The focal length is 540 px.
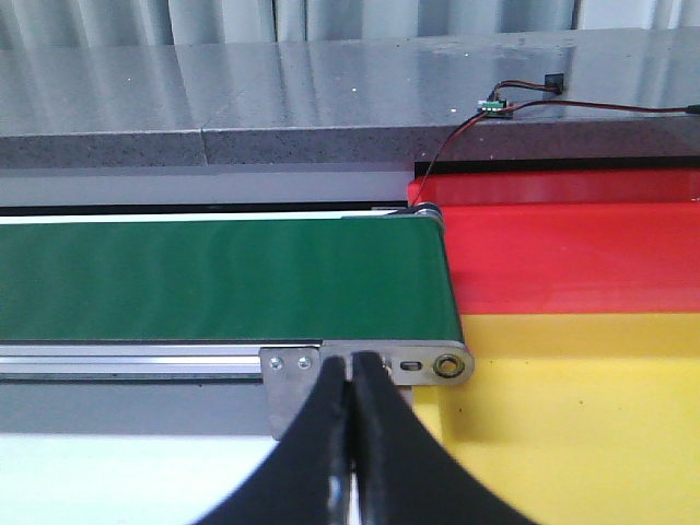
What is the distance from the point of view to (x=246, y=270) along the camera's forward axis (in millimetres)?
360

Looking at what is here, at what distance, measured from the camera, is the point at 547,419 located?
0.32 metres

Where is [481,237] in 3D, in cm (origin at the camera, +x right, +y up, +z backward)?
(13.1, 1.2, -52.2)

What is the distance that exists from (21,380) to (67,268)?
80 mm

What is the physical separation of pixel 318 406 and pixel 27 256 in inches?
14.87

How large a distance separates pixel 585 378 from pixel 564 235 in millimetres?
202

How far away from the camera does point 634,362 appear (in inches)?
14.16

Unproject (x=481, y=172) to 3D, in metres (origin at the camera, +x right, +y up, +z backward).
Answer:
(0.145, 0.083, -0.579)

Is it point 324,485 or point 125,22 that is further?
point 125,22

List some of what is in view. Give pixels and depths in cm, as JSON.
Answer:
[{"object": "yellow tray", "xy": [570, 416], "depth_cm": 32.4}, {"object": "red tray", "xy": [570, 257], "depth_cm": 48.1}]

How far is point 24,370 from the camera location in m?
0.31

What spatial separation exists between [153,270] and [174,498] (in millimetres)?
145

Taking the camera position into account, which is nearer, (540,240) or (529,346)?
(529,346)

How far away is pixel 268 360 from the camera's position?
0.29 meters

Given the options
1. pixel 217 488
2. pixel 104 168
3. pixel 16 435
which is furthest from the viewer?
pixel 104 168

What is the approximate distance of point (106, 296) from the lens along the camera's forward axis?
34.0 cm

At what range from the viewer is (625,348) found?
364 mm

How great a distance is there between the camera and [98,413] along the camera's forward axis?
1.141ft
